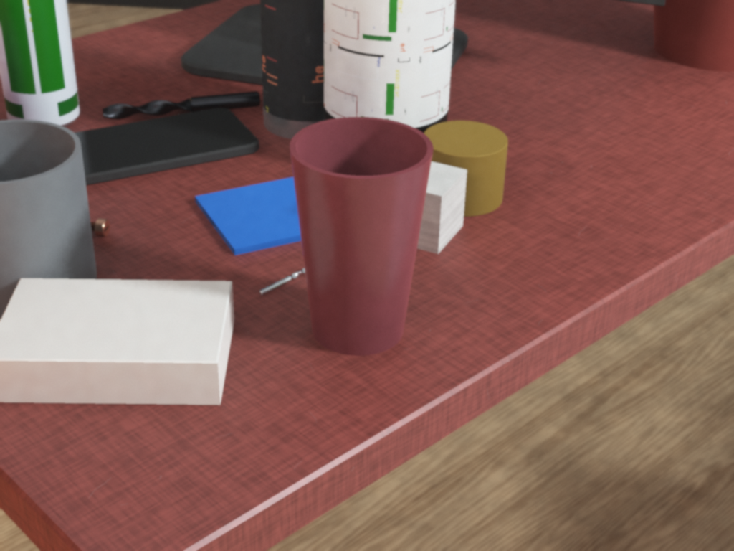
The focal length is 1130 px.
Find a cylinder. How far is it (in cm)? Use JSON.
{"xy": [474, 157], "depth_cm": 71.9}
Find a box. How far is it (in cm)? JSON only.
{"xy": [116, 341], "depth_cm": 56.6}
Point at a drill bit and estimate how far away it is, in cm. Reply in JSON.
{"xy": [280, 283], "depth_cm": 66.2}
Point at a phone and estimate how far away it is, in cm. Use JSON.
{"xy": [163, 144], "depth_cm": 80.6}
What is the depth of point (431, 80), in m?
0.753
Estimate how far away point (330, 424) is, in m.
0.558
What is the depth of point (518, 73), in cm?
95.9
